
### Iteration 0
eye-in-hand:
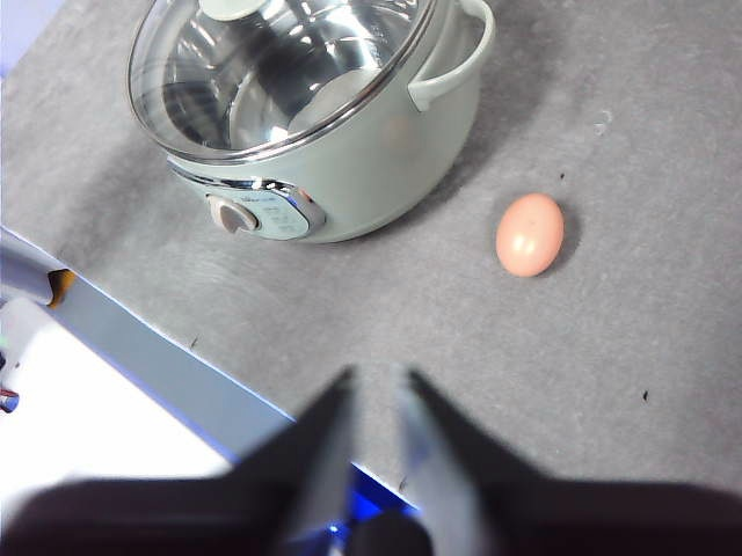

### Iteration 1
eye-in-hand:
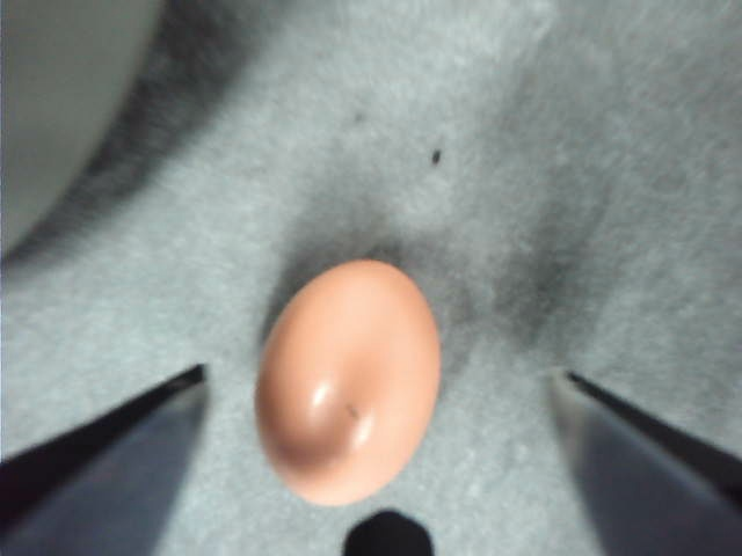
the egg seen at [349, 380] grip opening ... 43 millimeters
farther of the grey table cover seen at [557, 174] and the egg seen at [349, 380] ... the grey table cover
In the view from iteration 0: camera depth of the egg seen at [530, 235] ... 346 millimeters
